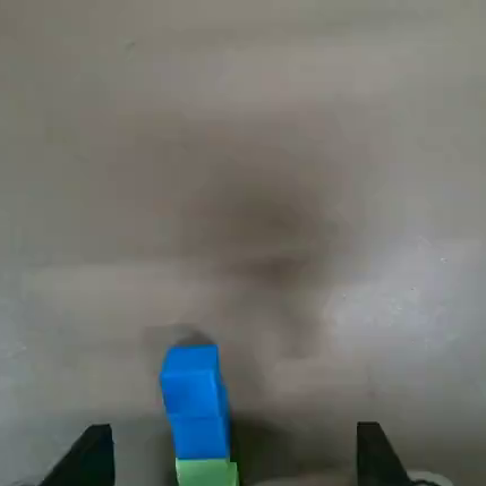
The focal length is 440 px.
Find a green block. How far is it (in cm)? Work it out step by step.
Position in the image: (205, 480)
Opposite edges: (178, 481), (237, 479)
Apparent size = sqrt((237 - 178)**2 + (481 - 479)**2) = 59 px
Actual size ~ 2.3 cm
Depth = focal length * actual size / apparent size = 440 * 2.3 / 59 = 17.2 cm
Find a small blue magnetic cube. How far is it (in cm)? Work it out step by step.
Position in the image: (192, 385)
Opposite edges: (186, 346), (196, 417)
Apparent size = sqrt((196 - 186)**2 + (417 - 346)**2) = 72 px
Actual size ~ 2.6 cm
Depth = focal length * actual size / apparent size = 440 * 2.6 / 72 = 15.9 cm
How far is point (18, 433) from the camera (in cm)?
18.0
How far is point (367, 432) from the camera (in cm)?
12.8
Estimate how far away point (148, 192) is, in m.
0.15
